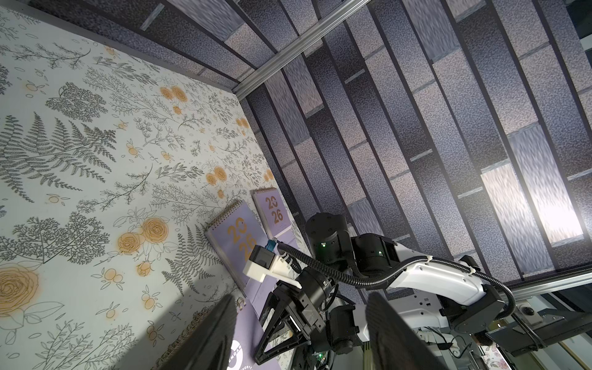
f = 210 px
Which of the two, the surface at (54, 226) or the surface at (321, 88), is further from the camera? Reply in plain English.
Answer:
I'd go with the surface at (321, 88).
Estimate the true distance between the surface at (321, 88) and the surface at (171, 80). Measure in cm. Reply in plain English.
Answer:
I'd say 48.0cm.
Given the surface at (170, 125) and the surface at (79, 299), return the one farther from the camera. Reply in plain English.
Answer:
It's the surface at (170, 125).
How far is the surface at (466, 211) away from the surface at (54, 226), in cm? Reply in plain English.
Answer:
Just about 95.9cm.
Estimate how far the surface at (170, 125) lies from the surface at (79, 299) in the physical scene. Measure in cm. Reply in plain English.
Answer:
About 32.0cm apart.
Camera distance of the surface at (446, 125), in cm? Reply in plain English.
Answer:
Looks like 66.9cm.
